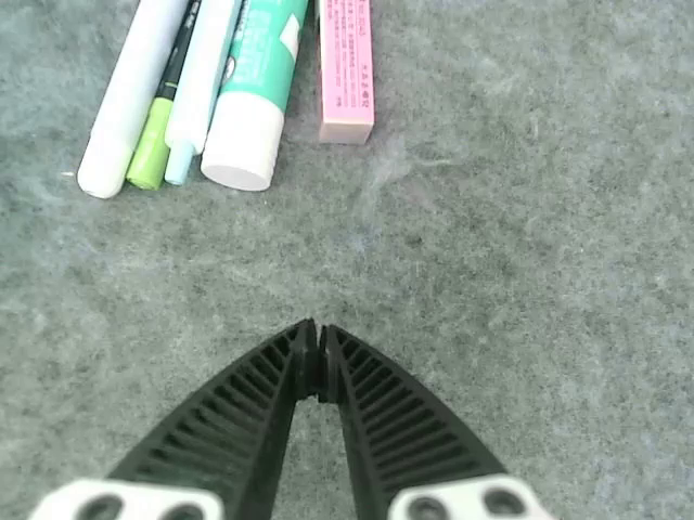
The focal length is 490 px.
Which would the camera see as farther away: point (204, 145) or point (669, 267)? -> point (669, 267)
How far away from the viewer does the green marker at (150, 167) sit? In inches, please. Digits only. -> 5.4
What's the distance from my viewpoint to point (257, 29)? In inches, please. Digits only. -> 5.6
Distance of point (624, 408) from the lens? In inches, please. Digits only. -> 6.2
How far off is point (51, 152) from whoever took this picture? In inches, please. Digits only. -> 5.5
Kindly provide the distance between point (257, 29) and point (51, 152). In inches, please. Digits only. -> 2.7
